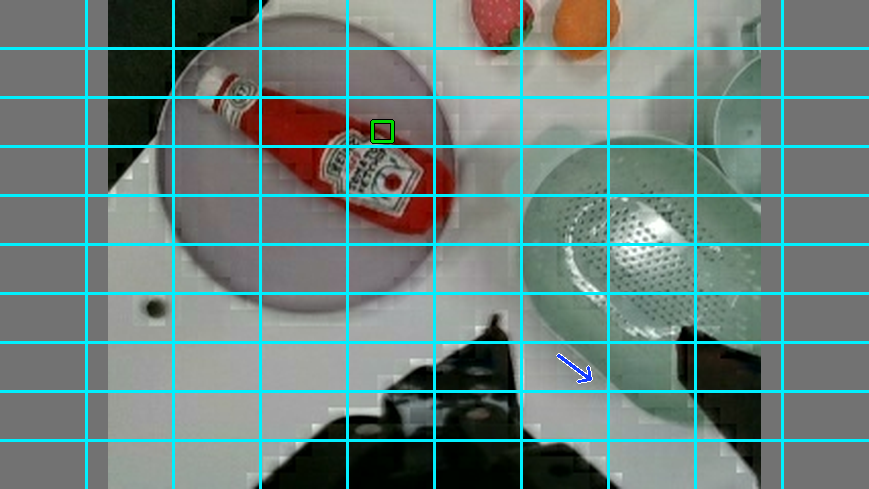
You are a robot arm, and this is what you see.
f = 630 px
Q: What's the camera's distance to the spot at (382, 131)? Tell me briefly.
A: Looks like 51.9 cm.
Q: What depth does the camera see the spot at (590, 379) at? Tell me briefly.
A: Around 55.3 cm.
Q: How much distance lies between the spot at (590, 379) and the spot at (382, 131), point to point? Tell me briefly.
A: About 28.2 cm, straight-line.
